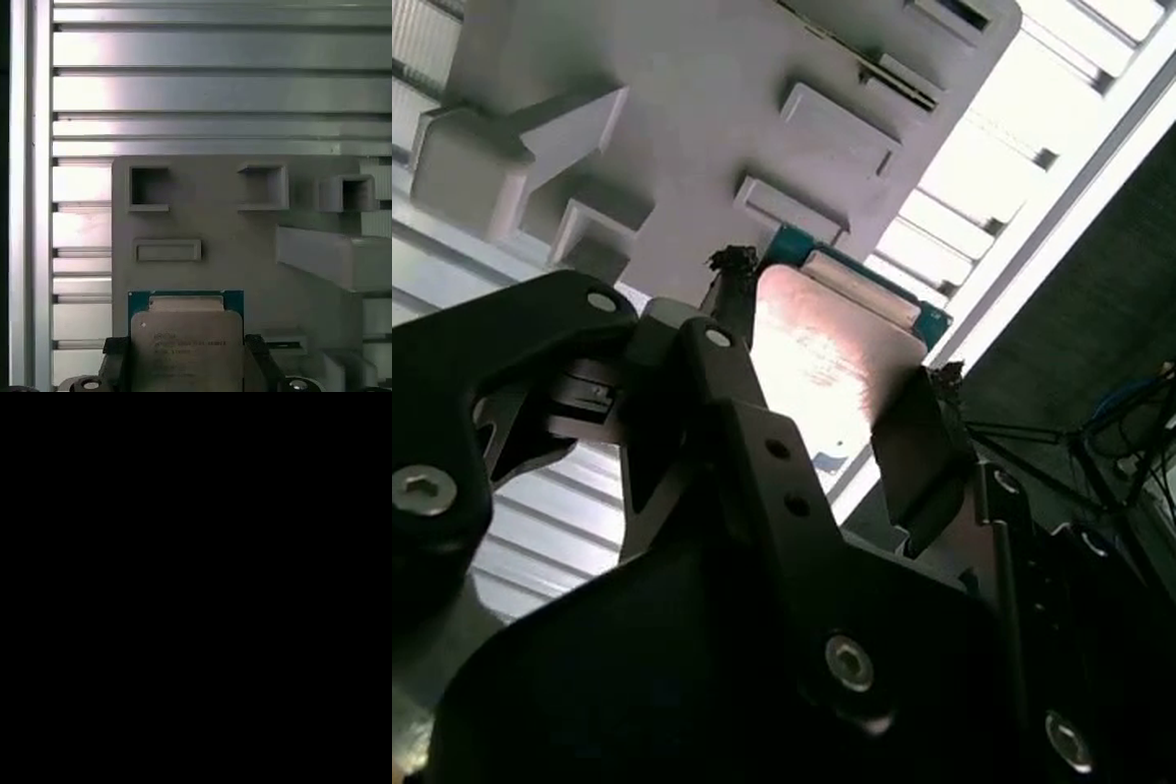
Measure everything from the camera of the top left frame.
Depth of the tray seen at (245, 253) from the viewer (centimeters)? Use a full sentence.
The depth of the tray seen at (245, 253) is 35.4 cm.
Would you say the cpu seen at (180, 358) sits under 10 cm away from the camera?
nope
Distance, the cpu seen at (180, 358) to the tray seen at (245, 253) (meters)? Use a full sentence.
From the cpu seen at (180, 358) to the tray seen at (245, 253) it is 0.208 m.
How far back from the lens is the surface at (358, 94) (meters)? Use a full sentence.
In this image, the depth of the surface at (358, 94) is roughly 0.376 m.
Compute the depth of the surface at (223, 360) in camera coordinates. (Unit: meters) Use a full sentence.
The camera sees the surface at (223, 360) at a depth of 0.153 m.
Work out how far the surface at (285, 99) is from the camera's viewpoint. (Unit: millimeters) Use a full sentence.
The estimated depth of the surface at (285, 99) from the camera is 368 mm.
